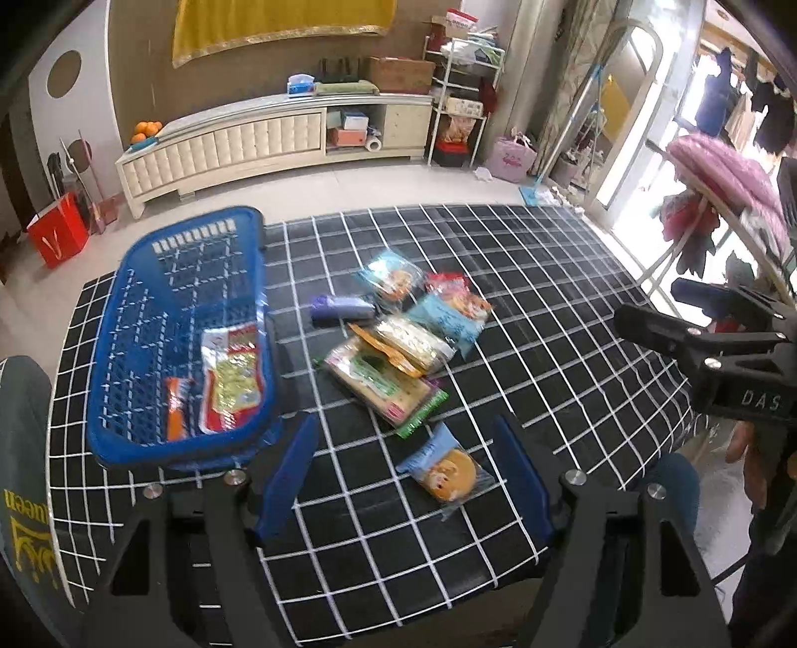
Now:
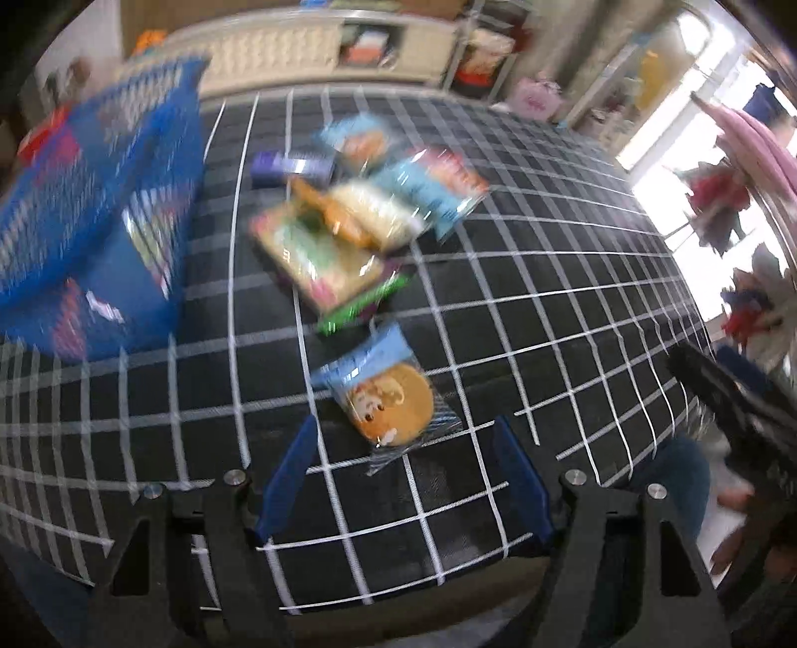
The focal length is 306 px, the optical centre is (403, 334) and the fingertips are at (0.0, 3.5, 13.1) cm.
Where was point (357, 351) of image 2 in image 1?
[424, 446]
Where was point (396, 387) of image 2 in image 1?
[452, 465]
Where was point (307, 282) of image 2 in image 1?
[382, 406]
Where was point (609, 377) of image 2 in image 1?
[597, 426]
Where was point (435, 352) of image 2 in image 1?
[471, 437]
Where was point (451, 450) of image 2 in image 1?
[491, 499]
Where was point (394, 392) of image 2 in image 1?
[452, 468]
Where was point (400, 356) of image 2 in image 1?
[451, 445]
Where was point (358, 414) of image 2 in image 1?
[432, 485]
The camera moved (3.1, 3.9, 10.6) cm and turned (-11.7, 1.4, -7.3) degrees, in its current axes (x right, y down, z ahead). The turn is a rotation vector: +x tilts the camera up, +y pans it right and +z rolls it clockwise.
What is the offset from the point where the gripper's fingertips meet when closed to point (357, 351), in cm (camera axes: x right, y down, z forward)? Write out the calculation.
In image 1: (424, 446)
Lens distortion: small
With the camera's turn undone = (424, 446) rotated by (11.7, -1.4, 7.3) degrees = (406, 380)
Parallax in x = 406 - 357 = 49 px
Pixels from centre = 406 - 403 = 3 px
Depth = (focal length * move right - pixels from centre * move ahead) / parallax = (306 * 3.1 - 3 * 10.6) / 49 = (948.6 - 31.8) / 49 = 916.8 / 49 = 18.7 cm
Right of the camera = (x - centre x) * depth / focal length = (357 - 403) * 18.7 / 306 = -2.8 cm
Down from the camera = (y - centre y) * depth / focal length = (351 - 334) * 18.7 / 306 = 1.0 cm
From the fingertips = (right, down, depth) - fingertips = (-2.8, 1.0, 18.7) - (0.0, 3.5, 13.1) = (-2.8, -2.5, 5.6) cm
Would closing now pinch that exact spot? no
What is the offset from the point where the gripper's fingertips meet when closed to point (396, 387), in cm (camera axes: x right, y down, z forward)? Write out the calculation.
In image 1: (452, 465)
Lens distortion: too large to triangulate
Depth by eye ~ 17.6 cm
Right of the camera = (x - centre x) * depth / focal length = (396 - 403) * 17.6 / 306 = -0.4 cm
Down from the camera = (y - centre y) * depth / focal length = (387 - 334) * 17.6 / 306 = 3.0 cm
From the fingertips = (right, down, depth) - fingertips = (-0.4, 3.0, 17.6) - (0.0, 3.5, 13.1) = (-0.4, -0.5, 4.5) cm
Would closing now pinch that exact spot? no
